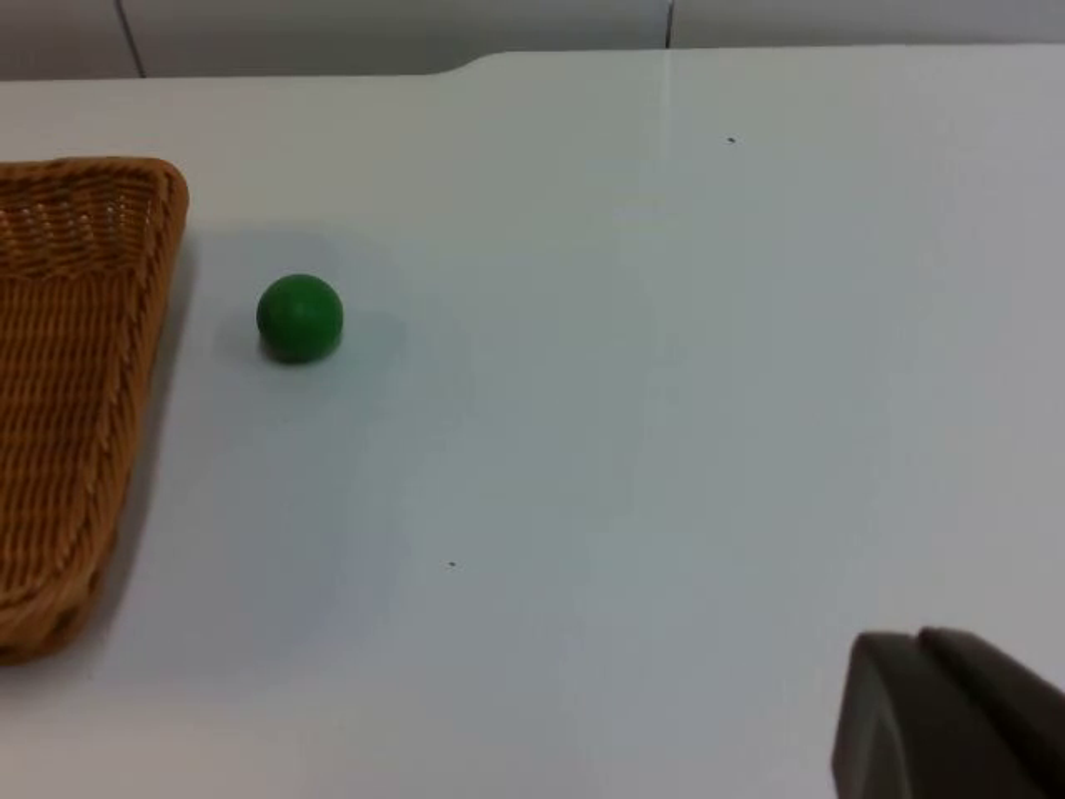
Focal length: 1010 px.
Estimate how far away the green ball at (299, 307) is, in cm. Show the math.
Actual size ≈ 4.5 cm
Edge pixels: (299, 275), (299, 362)
Size in pixels = 362 - 275 = 87 px
Distance from the camera = focal length * actual size / size in pixels = 1010 * 4.5 / 87 = 52.2 cm
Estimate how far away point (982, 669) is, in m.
0.107
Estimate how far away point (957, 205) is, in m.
0.626
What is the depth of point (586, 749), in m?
0.400
